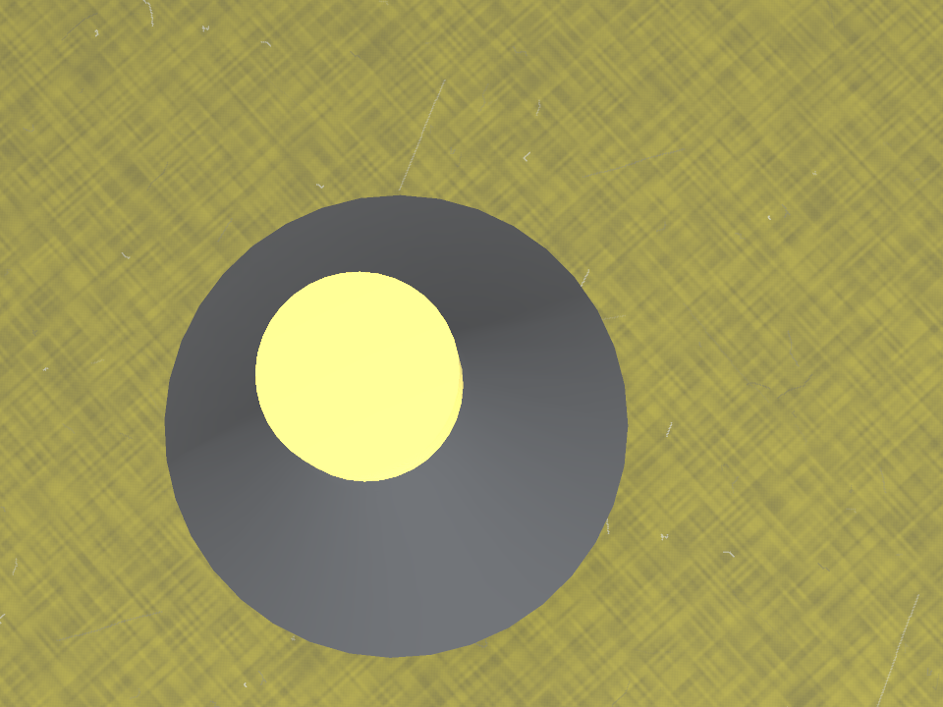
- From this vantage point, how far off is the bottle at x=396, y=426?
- That's 10.4 inches.
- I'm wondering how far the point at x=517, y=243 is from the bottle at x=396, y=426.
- About 3.3 inches.
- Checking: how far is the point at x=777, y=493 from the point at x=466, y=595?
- approx 10.5 inches
